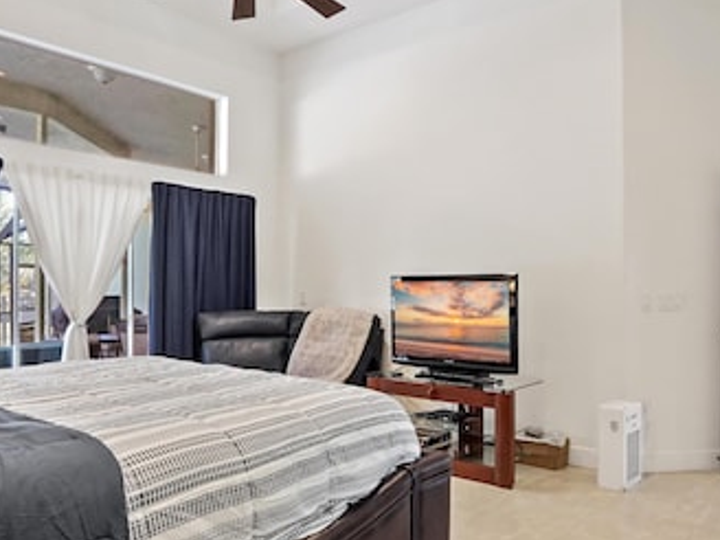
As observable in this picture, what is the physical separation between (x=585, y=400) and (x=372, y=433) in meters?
2.68

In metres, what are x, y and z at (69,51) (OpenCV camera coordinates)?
(-2.15, -1.62, 4.76)

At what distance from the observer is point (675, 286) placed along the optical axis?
13.7 ft

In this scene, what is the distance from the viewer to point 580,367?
4305mm

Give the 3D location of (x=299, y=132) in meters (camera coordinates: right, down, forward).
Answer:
(-0.58, -1.34, 6.20)

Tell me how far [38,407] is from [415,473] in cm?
128

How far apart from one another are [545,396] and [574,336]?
486 millimetres

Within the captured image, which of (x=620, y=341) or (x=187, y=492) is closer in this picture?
(x=187, y=492)

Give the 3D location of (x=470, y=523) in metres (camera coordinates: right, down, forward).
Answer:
(0.59, 1.33, 3.25)

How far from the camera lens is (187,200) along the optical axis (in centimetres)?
544

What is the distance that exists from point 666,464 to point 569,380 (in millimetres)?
807

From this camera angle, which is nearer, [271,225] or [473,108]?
[473,108]

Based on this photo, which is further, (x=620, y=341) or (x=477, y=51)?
(x=477, y=51)

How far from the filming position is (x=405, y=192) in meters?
5.36

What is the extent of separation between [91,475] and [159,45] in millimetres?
4653

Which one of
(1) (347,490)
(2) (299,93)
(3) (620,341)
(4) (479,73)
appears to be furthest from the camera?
(2) (299,93)

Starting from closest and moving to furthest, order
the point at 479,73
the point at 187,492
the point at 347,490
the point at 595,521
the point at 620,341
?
the point at 187,492 → the point at 347,490 → the point at 595,521 → the point at 620,341 → the point at 479,73

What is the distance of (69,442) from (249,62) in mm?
5165

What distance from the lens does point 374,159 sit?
5585 millimetres

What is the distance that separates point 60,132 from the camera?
4.81 meters

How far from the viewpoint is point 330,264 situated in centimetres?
591

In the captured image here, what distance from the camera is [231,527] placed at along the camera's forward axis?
1.61m

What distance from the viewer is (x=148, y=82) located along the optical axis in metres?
5.40
